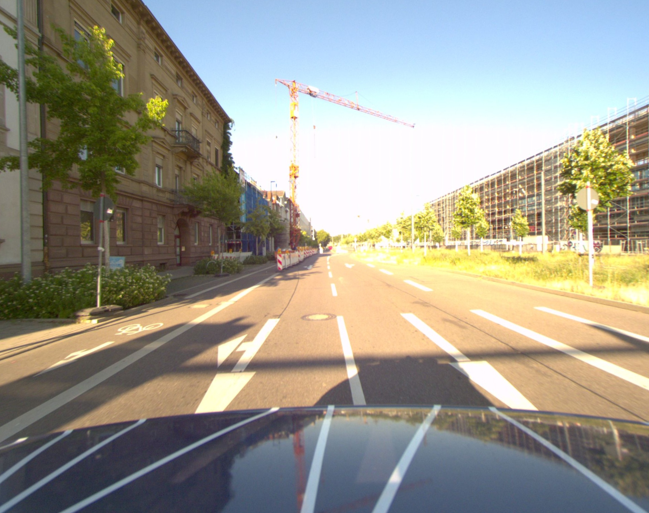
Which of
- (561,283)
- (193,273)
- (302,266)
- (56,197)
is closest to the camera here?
(561,283)

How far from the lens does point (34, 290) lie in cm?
737

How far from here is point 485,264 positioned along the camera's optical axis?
1543cm

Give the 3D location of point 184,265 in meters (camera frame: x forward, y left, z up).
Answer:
(23.88, 10.54, -0.66)

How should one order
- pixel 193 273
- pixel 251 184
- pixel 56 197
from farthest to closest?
pixel 251 184
pixel 193 273
pixel 56 197

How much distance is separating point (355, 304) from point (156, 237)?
15.2 m

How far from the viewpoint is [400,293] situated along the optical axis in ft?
35.0

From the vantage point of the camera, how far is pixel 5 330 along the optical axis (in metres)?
6.80

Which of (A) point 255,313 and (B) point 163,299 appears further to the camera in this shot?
(B) point 163,299

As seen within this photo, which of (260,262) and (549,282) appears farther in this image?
(260,262)

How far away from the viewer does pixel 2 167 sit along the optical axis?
27.3ft

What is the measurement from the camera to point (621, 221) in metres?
47.0

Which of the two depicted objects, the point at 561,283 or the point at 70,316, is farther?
the point at 561,283

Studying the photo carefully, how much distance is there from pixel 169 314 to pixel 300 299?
3.76 metres

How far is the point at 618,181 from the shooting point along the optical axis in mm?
10200

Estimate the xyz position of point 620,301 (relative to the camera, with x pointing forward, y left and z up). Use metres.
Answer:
(7.04, -6.76, -1.03)

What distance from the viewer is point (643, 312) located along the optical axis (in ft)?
20.6

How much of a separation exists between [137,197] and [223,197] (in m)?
4.68

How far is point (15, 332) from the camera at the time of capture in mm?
6651

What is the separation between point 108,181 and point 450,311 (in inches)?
372

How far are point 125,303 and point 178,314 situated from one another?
4.36 ft

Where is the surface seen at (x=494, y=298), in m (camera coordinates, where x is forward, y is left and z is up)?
(9.04, -4.95, -1.21)

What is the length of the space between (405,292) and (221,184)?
13096mm
